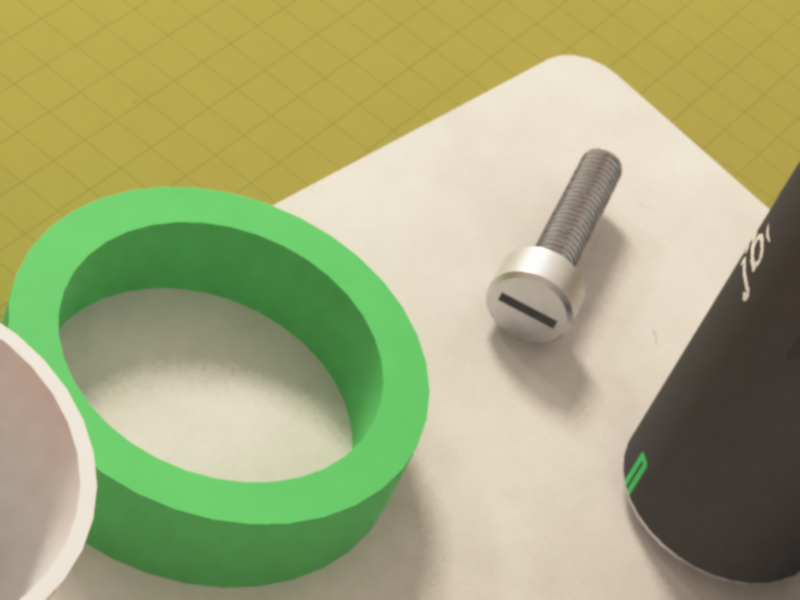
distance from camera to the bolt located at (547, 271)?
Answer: Its depth is about 64.0 centimetres.
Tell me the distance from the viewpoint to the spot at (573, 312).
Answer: The spot at (573, 312) sits about 64.2 centimetres away.
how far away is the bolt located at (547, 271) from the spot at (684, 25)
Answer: That's roughly 15.0 centimetres.
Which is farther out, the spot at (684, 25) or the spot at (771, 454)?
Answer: The more distant is the spot at (684, 25).
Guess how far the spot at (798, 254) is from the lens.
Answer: The spot at (798, 254) sits about 55.6 centimetres away.
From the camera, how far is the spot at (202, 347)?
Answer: Roughly 61.9 centimetres from the viewpoint.
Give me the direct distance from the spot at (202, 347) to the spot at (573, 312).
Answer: roughly 9.3 centimetres
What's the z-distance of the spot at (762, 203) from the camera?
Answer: Close to 71.9 centimetres.
